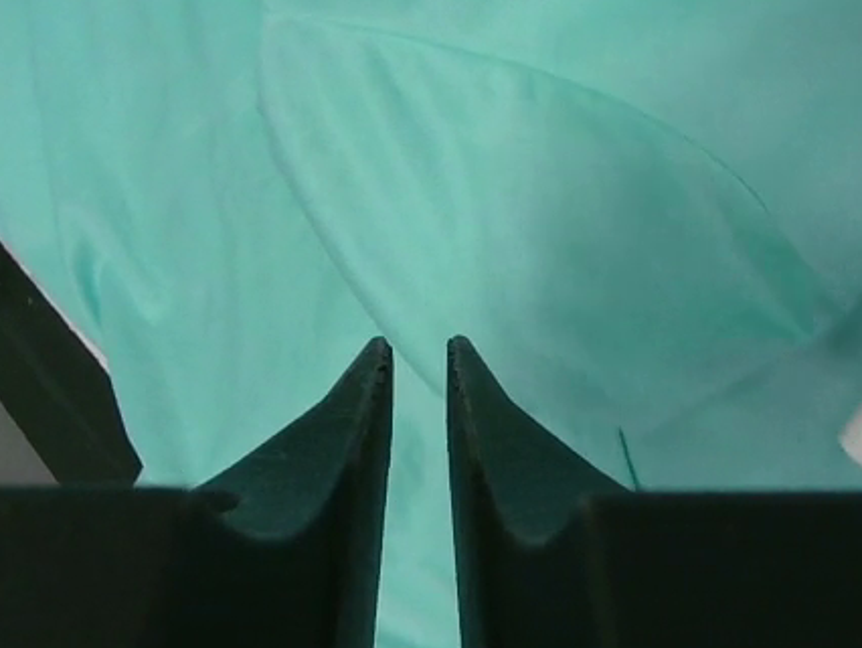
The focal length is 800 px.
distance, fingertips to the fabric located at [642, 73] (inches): 4
